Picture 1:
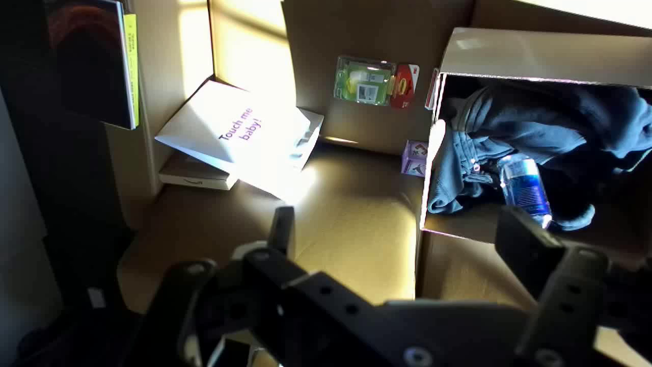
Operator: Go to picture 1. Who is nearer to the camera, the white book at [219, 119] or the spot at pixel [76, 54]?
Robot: The spot at pixel [76, 54].
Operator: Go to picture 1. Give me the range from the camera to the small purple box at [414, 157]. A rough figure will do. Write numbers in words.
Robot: Eighty-seven centimetres.
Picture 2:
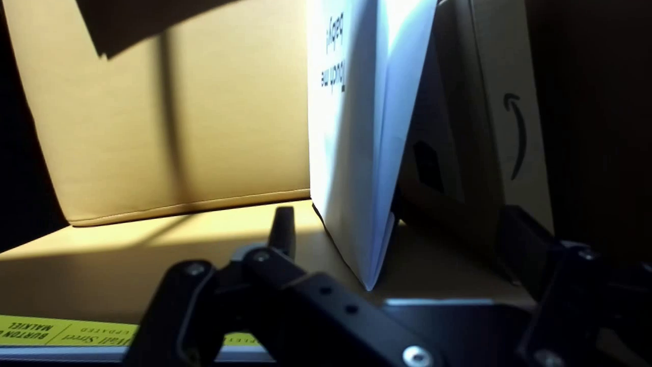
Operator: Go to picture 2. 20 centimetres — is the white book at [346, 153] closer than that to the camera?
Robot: No.
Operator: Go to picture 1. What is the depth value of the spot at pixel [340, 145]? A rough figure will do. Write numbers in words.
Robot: Ninety-five centimetres.
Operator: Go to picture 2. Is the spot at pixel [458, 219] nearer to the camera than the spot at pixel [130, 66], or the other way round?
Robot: The spot at pixel [458, 219].
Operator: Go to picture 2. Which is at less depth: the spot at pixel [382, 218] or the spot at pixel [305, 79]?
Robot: The spot at pixel [382, 218].
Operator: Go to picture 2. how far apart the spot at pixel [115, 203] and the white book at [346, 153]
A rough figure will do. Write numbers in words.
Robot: Thirty-seven centimetres.
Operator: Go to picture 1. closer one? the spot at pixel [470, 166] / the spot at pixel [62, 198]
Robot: The spot at pixel [470, 166].
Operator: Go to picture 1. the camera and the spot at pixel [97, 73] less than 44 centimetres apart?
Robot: No.
